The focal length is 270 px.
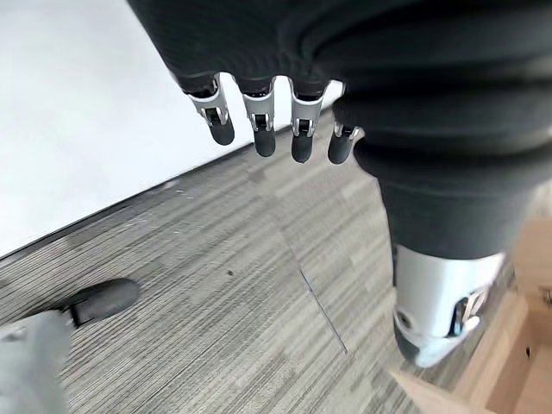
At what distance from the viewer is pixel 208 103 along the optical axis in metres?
0.13

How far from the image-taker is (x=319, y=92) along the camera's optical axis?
0.439 feet

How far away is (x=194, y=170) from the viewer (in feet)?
2.00

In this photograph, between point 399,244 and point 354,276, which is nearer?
point 399,244

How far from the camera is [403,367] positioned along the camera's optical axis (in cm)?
89.2

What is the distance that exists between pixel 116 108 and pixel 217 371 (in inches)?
21.62

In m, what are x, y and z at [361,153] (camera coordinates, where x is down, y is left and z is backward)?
(-0.018, -0.021, -0.071)

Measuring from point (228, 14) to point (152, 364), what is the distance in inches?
24.78

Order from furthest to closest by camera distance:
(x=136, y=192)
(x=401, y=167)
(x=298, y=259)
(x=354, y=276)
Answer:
(x=354, y=276) > (x=298, y=259) > (x=136, y=192) > (x=401, y=167)

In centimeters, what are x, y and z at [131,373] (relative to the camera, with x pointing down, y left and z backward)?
(29.0, 29.2, -52.0)

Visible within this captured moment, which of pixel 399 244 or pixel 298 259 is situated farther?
pixel 298 259

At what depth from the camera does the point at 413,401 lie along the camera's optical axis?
818mm

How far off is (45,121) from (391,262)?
91.2cm

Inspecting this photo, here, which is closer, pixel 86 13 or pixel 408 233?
pixel 408 233

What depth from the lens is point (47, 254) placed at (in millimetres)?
473

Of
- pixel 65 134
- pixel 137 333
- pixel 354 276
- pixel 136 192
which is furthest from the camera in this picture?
pixel 354 276

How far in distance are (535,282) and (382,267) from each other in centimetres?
86.4

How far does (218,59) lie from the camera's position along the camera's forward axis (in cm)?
7.6

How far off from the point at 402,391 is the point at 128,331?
0.85 metres

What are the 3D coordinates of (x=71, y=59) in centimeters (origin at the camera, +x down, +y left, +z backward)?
(-13.6, 17.6, -22.2)

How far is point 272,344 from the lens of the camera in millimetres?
666

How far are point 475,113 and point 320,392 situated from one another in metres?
0.83

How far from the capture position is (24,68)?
8.34 inches
